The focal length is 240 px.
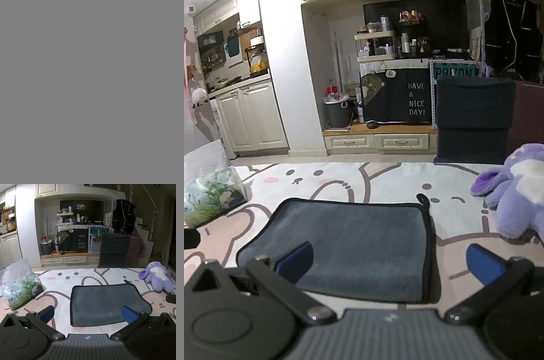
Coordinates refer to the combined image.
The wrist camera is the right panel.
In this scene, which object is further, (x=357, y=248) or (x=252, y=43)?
(x=252, y=43)

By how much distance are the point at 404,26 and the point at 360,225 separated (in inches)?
74.74

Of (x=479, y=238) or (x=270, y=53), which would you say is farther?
(x=270, y=53)

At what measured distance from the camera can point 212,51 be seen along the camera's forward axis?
7.905ft

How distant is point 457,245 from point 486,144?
0.911 meters

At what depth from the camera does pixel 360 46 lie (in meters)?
1.906

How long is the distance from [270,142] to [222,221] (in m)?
2.200

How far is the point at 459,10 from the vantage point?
162.7cm

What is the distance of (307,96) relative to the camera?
6.713 feet

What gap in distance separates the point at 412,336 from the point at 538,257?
0.344 metres

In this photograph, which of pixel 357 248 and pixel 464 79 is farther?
pixel 464 79

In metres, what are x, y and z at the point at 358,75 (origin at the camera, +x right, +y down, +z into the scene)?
(-0.079, -1.082, 2.287)

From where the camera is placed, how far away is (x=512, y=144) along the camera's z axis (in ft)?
4.874

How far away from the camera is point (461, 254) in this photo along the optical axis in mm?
314

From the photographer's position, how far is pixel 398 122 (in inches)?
81.35

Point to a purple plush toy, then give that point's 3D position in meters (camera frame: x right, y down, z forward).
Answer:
(538, 197), at (0.263, 0.023, 0.291)

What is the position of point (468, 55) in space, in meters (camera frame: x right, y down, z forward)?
(0.912, -1.139, 1.780)

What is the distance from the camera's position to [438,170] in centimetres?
50.8
